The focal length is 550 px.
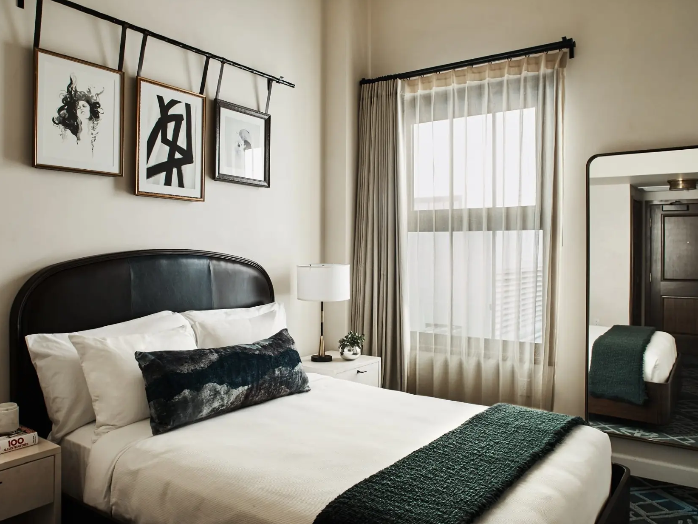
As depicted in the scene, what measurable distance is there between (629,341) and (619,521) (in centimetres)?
130

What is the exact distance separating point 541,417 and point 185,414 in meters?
1.46

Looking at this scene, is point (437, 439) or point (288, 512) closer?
point (288, 512)

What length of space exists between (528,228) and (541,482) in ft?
6.58

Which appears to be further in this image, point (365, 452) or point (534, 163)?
point (534, 163)

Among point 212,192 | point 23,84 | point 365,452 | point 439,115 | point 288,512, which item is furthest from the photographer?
point 439,115

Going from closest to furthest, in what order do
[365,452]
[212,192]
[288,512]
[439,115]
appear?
[288,512]
[365,452]
[212,192]
[439,115]

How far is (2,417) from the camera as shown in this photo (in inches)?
77.9

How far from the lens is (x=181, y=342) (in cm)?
247

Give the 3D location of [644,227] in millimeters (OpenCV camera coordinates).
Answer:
(1654, -192, 3137)

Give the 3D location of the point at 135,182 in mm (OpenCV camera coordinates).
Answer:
(-1059, -395, 2698)

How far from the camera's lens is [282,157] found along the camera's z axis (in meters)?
3.67

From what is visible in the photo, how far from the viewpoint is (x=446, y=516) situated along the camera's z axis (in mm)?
1467

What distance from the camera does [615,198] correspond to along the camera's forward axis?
3234mm

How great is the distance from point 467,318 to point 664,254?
1198 millimetres

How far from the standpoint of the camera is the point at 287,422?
2.24 meters

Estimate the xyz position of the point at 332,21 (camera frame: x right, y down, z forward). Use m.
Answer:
(-0.12, -1.75, 4.01)

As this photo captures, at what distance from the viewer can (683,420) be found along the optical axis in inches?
120

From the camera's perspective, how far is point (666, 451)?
315 cm

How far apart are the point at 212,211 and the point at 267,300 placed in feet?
2.18

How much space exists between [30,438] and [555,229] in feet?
9.52

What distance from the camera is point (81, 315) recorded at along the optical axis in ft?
7.87

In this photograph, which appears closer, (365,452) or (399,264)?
(365,452)
